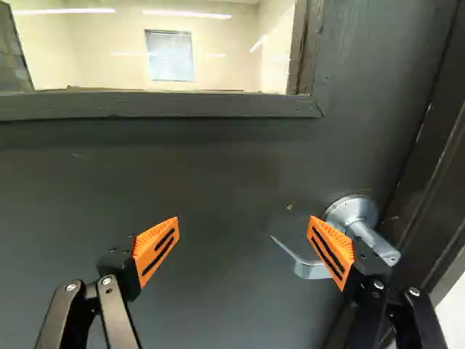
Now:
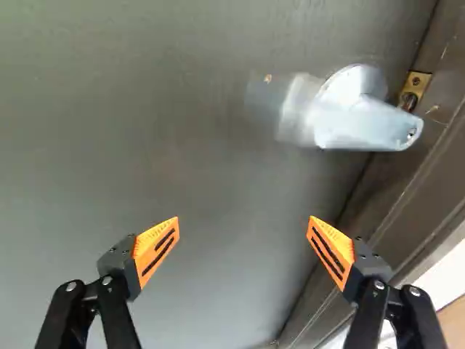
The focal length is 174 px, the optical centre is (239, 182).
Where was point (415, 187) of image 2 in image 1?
[393, 268]
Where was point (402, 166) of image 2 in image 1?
hidden
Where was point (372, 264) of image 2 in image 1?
moved
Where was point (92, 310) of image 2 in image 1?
on the gripper
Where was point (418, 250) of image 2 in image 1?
hidden
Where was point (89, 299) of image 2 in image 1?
on the gripper
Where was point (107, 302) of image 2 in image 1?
on the gripper
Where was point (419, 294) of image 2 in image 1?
on the gripper
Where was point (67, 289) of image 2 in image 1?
on the gripper
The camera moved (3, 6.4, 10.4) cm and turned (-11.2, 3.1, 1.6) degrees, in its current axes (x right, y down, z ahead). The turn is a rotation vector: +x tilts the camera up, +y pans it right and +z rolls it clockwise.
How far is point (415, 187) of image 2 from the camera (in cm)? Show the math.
Same point in image 1: (393, 268)
Lens distortion: small
Without the rotation = (393, 268) rotated by (11.2, -3.1, -1.6) degrees = (369, 223)
Shift in x = 369 - 415 = -46 px
Pixels from centre = 369 - 239 = 130 px
Depth = (focal length * move right - pixels from centre * move ahead) / shift = (174 * 3 - 130 * 10.4) / (-46) = (522 - 1352) / (-46) = -830 / (-46) = 18.0 cm
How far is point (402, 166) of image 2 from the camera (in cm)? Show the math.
Same point in image 1: hidden, so can't triangulate
Depth by eye ≈ 18.9 cm
